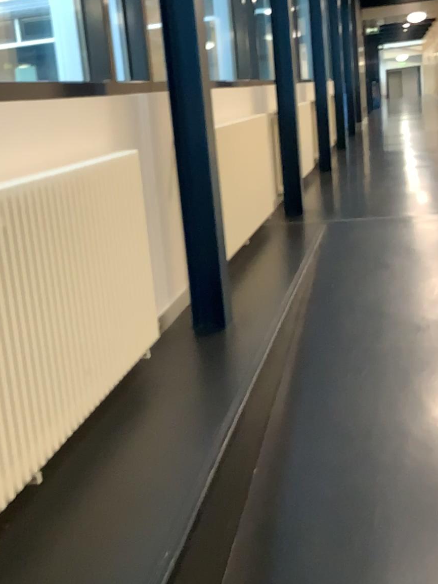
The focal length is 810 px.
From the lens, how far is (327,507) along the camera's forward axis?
2616 millimetres

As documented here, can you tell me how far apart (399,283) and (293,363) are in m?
1.20

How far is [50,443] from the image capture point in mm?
2237

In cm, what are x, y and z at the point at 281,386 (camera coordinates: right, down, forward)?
(26, 38, 334)

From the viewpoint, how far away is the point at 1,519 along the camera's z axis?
2088mm

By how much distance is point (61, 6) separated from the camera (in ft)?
10.2

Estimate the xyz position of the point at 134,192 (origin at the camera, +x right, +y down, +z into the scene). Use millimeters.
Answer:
(-312, -366, 2970)

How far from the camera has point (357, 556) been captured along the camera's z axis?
7.77 feet

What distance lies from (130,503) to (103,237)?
3.05 feet

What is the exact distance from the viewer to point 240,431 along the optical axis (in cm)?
269

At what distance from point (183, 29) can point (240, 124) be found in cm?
160

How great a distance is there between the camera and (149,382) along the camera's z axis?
9.94ft

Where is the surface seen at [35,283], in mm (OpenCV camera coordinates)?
(-492, -22, 2157)

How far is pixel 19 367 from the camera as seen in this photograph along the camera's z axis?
2.06m

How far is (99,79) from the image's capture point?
3368mm

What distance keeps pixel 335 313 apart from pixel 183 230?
1.03m
